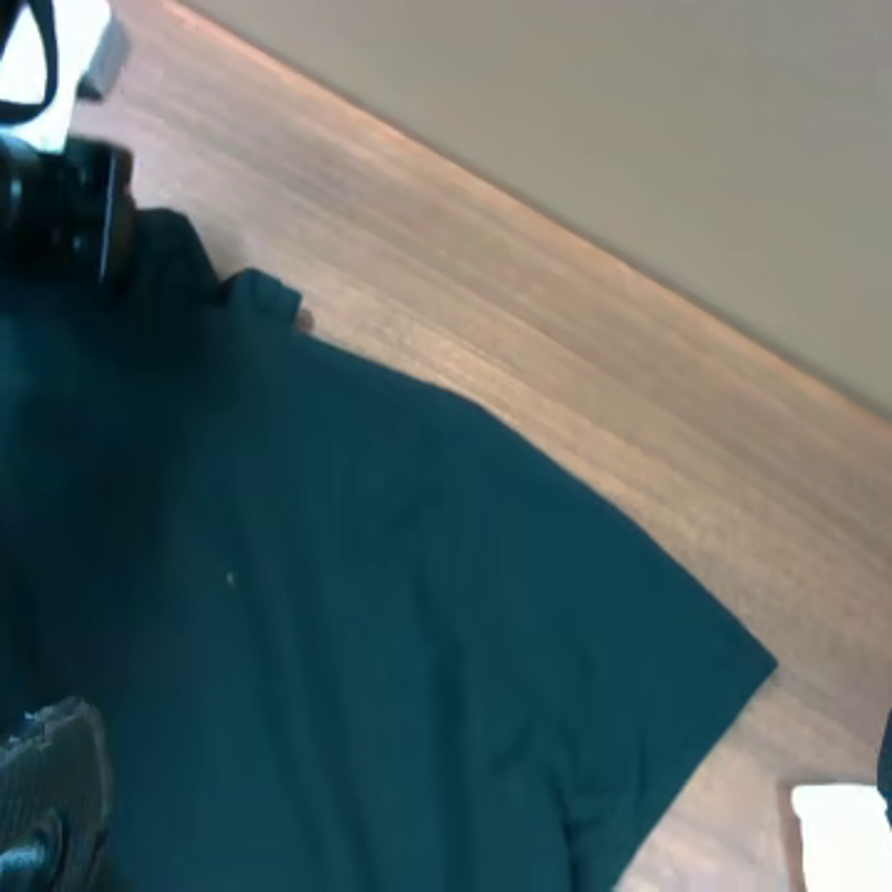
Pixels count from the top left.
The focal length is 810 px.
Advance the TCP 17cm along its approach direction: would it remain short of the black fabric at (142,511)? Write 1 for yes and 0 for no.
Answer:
1
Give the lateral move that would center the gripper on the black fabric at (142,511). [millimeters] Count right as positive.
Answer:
-194
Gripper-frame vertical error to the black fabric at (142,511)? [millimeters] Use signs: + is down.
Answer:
134
